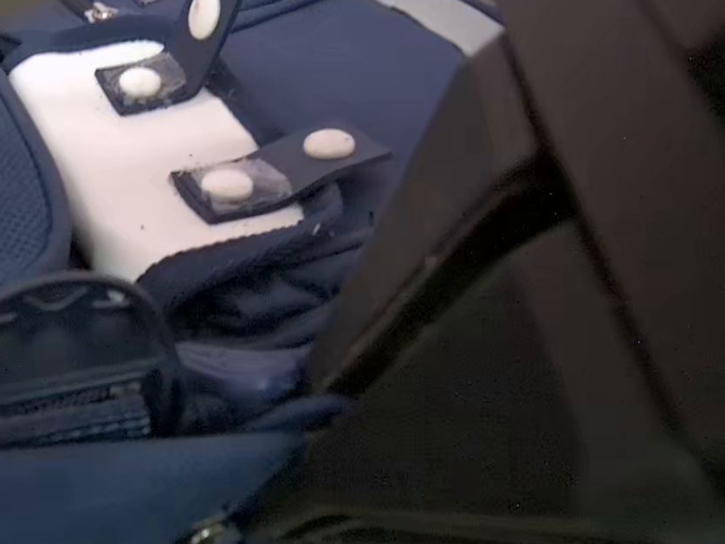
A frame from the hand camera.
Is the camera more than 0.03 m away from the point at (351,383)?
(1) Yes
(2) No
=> (1) Yes
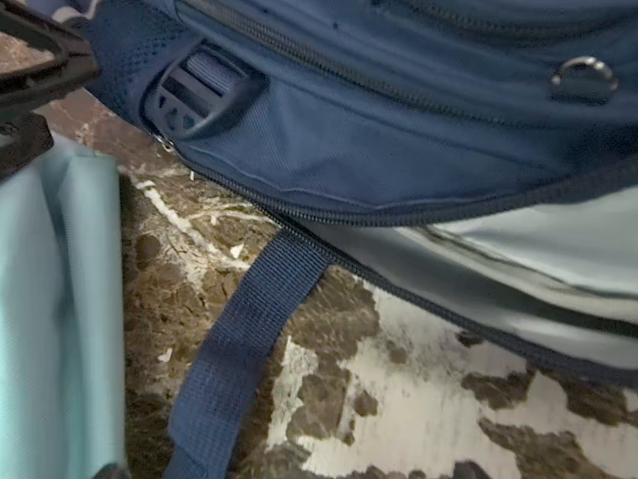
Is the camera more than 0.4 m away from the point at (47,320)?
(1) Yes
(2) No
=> (2) No
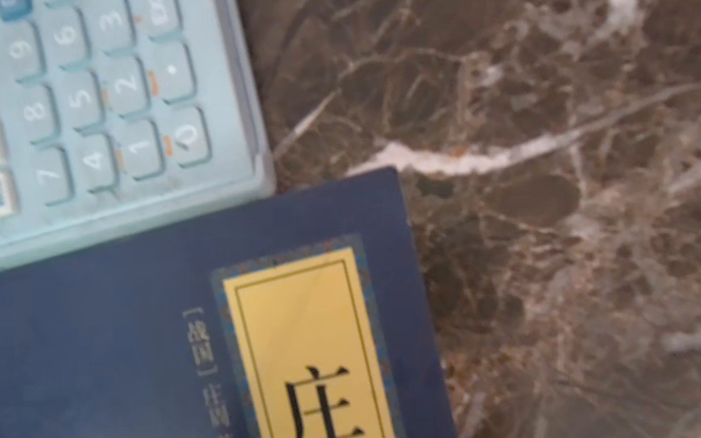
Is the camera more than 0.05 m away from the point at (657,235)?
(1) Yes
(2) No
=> (1) Yes
